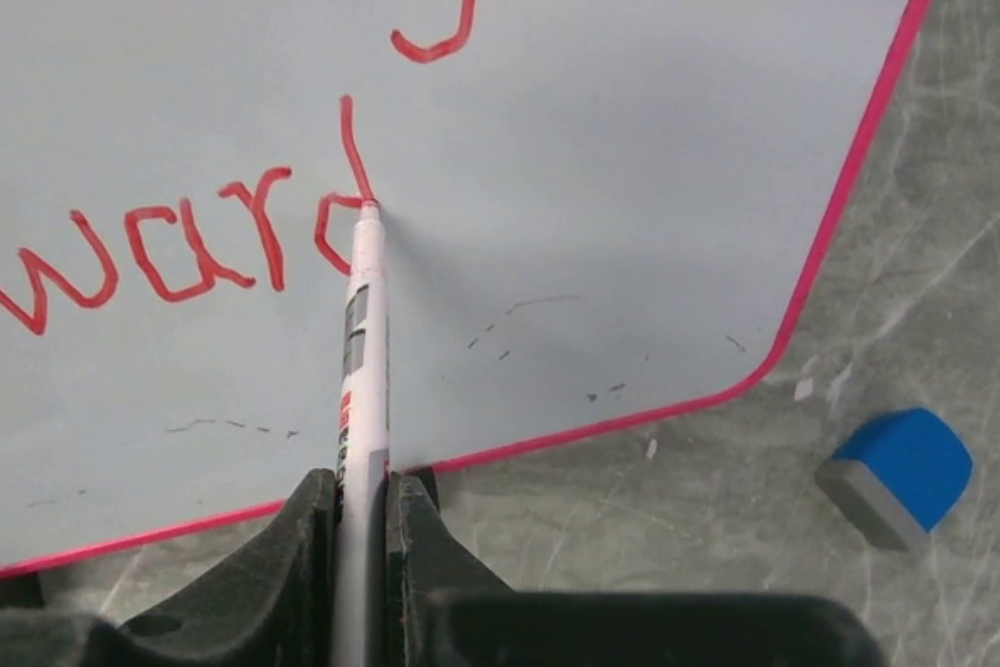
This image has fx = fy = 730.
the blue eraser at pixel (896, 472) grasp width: 5.5 cm
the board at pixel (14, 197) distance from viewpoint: 16.2 cm
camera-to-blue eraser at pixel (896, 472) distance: 29.6 cm
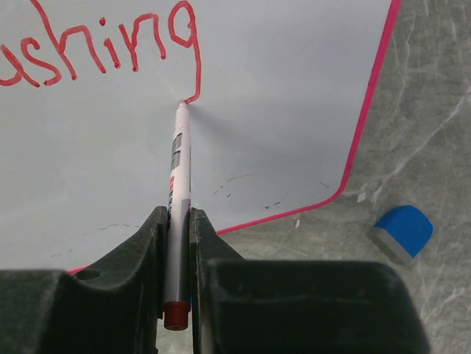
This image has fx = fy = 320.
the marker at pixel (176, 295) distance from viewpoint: 10.6 cm
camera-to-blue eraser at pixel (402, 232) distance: 31.6 cm
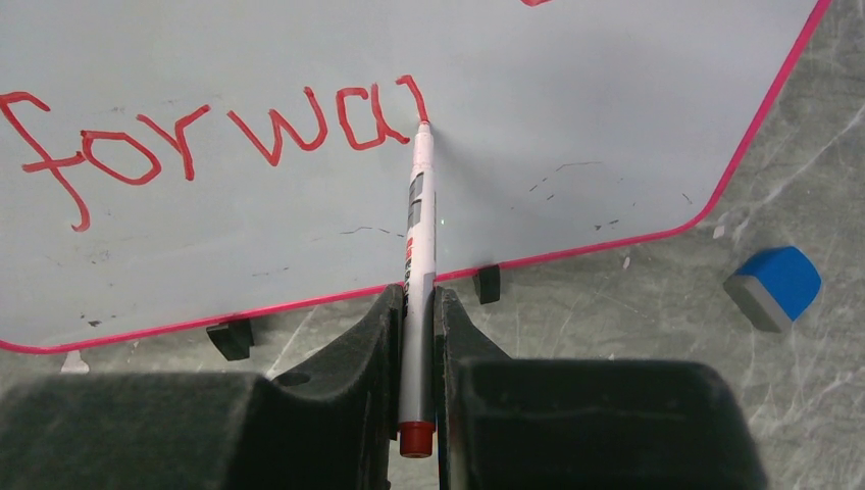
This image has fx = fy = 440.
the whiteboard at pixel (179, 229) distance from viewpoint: 20.4 cm
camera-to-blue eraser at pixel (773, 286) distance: 29.5 cm
